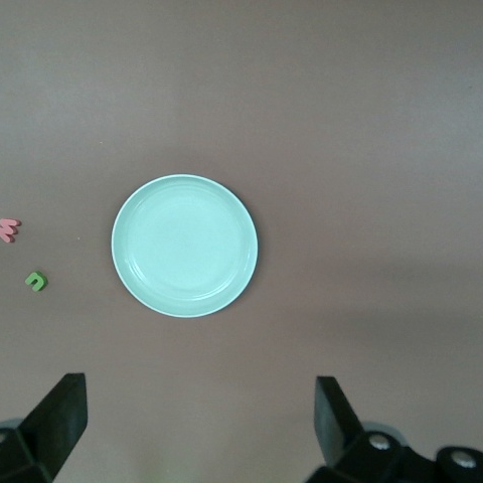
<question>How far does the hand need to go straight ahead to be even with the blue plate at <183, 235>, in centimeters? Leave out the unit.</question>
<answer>38.4</answer>
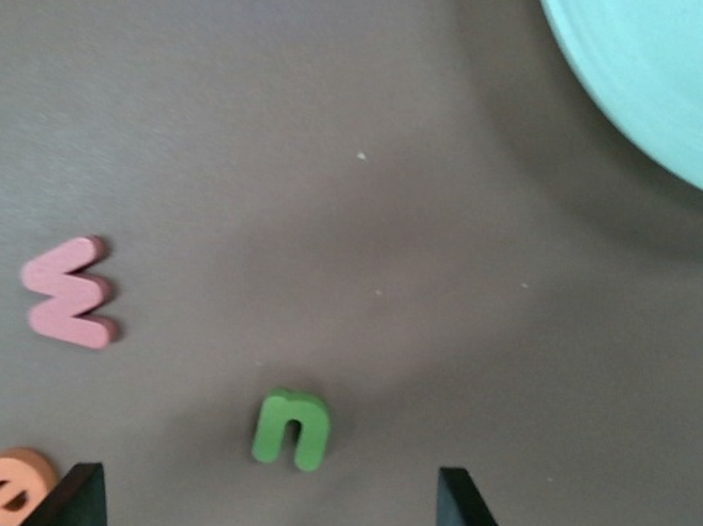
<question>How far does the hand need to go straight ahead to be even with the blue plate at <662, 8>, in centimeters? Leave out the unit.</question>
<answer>1.9</answer>
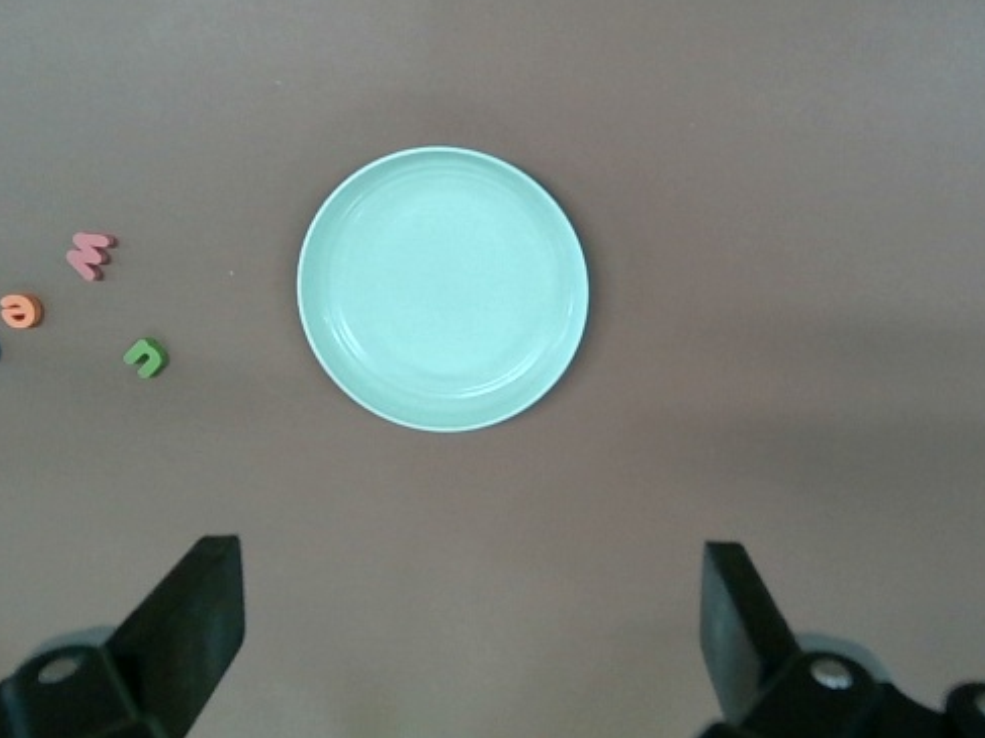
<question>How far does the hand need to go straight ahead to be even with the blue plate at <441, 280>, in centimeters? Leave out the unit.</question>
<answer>38.9</answer>
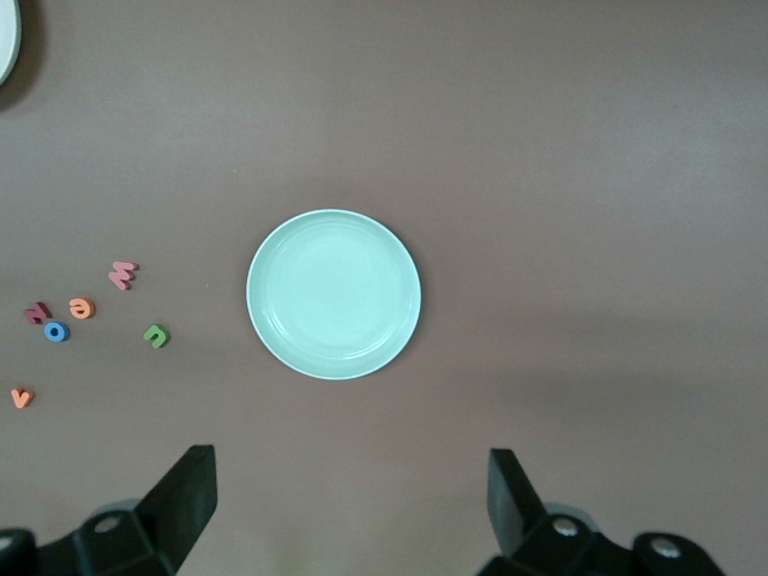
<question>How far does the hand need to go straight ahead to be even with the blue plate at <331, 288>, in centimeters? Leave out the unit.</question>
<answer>38.5</answer>
